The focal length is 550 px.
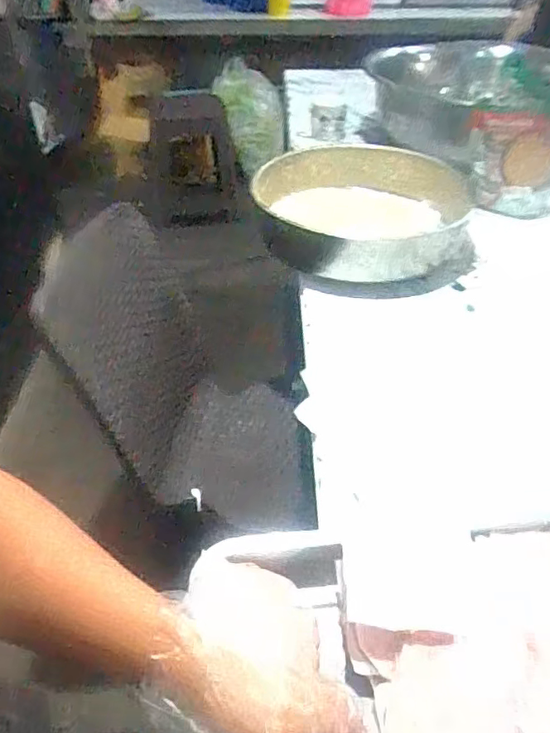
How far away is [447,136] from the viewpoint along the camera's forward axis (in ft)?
4.24

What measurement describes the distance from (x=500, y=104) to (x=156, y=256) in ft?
2.27

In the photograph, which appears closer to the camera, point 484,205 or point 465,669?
point 465,669

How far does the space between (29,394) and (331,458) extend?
399 millimetres

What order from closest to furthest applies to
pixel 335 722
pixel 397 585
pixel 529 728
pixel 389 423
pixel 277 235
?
pixel 335 722 → pixel 529 728 → pixel 397 585 → pixel 389 423 → pixel 277 235

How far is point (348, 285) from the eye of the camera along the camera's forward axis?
2.869ft

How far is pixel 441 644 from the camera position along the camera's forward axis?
1.341 ft

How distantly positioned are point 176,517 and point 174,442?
0.15 meters

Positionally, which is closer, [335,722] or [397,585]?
[335,722]

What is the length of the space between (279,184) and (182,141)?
1.39 metres

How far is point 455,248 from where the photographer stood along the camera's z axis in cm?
87.2

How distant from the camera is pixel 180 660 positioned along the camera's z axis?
0.30 meters

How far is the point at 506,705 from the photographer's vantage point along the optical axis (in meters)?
0.38

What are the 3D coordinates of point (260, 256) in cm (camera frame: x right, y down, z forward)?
(-2.3, -17.5, 86.4)

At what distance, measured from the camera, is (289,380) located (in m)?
1.03

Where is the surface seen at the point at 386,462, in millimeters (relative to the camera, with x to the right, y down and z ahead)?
(126, 109, 620)

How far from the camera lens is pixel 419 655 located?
40.8 cm

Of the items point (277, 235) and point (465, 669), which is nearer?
point (465, 669)

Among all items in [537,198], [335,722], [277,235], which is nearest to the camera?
[335,722]

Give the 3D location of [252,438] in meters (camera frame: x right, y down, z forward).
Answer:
(-0.042, 0.133, 1.015)

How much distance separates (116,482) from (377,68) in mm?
1433

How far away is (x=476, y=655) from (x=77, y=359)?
1.773 feet

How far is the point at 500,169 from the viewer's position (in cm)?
107.3
